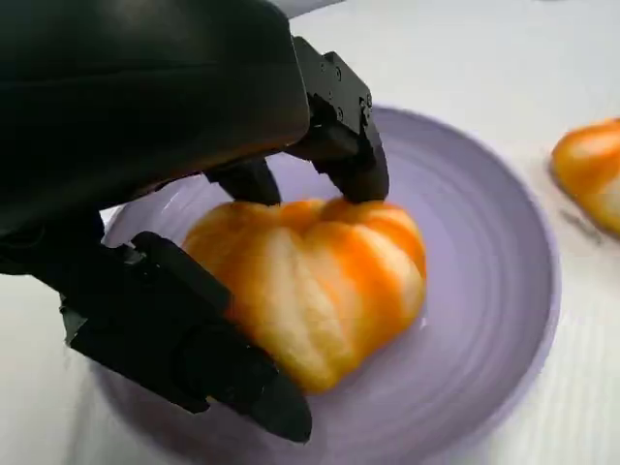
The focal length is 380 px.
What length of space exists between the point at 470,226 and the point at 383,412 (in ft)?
0.306

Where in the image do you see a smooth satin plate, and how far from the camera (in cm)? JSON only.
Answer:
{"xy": [494, 292], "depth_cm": 15.6}

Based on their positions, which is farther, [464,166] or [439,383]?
[464,166]

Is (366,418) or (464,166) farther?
(464,166)

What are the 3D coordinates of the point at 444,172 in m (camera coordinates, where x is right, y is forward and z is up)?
(0.067, 0.198, 0.032)

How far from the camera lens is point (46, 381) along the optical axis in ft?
0.527

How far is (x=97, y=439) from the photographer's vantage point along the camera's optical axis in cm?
14.5

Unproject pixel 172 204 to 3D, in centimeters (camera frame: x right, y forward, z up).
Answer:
(-7.8, 20.9, 1.6)

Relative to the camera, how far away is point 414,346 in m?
0.150

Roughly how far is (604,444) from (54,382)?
211mm

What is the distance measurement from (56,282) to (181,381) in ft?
0.110

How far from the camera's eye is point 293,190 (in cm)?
21.4

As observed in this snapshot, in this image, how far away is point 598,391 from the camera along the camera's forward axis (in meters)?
0.138

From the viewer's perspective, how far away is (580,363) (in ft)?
0.473

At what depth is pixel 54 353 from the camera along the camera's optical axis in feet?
0.551

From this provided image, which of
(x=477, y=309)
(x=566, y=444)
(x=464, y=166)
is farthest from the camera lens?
(x=464, y=166)

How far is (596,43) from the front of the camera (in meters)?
0.275

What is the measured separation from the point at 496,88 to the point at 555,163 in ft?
0.287
